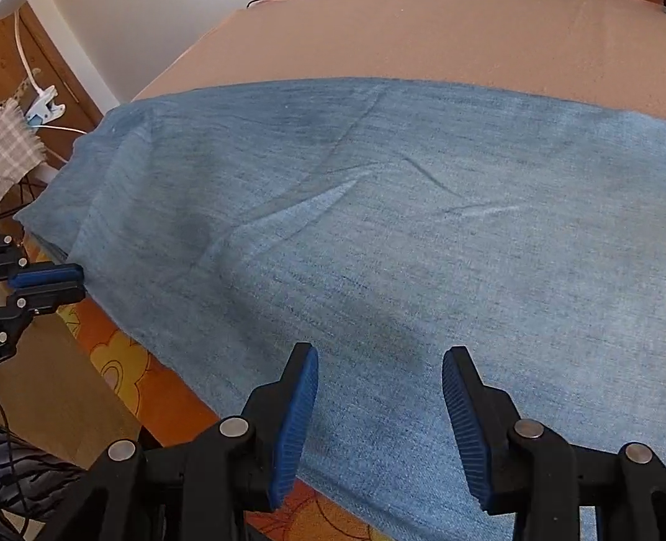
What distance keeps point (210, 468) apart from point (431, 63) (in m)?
0.315

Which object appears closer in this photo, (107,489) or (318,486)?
(107,489)

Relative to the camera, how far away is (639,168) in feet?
0.476

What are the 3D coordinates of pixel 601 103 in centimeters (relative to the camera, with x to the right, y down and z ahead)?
(18.0, -11.4, 19.4)

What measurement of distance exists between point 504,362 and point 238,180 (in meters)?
0.194

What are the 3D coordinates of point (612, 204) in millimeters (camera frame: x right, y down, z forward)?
(130, -31, 142)

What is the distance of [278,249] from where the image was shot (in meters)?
0.194

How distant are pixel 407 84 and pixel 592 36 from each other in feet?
0.637

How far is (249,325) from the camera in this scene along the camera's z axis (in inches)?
6.99

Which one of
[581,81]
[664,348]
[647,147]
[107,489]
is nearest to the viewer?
[107,489]

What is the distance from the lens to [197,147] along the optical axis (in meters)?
0.294

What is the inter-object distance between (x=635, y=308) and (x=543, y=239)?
5.2cm

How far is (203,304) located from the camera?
195 mm

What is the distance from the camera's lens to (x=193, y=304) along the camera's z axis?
198mm

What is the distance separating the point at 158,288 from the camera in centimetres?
21.6

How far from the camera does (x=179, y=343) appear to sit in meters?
0.185

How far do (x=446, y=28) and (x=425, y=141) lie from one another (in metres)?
0.194

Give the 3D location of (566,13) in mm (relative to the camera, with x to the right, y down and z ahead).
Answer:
(227, -260, 266)

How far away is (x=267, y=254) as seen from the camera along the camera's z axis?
0.638 ft

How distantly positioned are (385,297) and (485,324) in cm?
4.4

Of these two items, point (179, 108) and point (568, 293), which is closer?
point (568, 293)

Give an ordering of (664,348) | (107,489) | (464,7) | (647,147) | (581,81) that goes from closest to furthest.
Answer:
(107,489) → (664,348) → (647,147) → (581,81) → (464,7)

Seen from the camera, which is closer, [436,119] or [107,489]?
[107,489]
